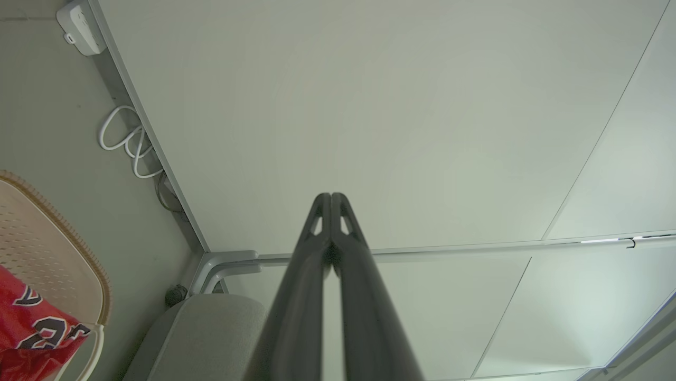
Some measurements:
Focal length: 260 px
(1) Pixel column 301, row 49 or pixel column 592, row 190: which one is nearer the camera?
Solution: Pixel column 301, row 49 is the nearer one.
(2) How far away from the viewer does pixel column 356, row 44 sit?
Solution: Approximately 0.541 m.
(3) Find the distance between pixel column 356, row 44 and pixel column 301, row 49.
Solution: About 0.117 m.
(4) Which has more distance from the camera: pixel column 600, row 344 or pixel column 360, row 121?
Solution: That would be pixel column 600, row 344.
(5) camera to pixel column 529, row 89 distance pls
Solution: Roughly 0.597 m.
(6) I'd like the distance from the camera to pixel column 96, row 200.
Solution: Approximately 0.552 m.
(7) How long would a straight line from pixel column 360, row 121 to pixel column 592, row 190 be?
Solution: It comes to 0.758 m.
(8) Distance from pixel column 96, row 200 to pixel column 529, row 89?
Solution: Approximately 1.025 m.
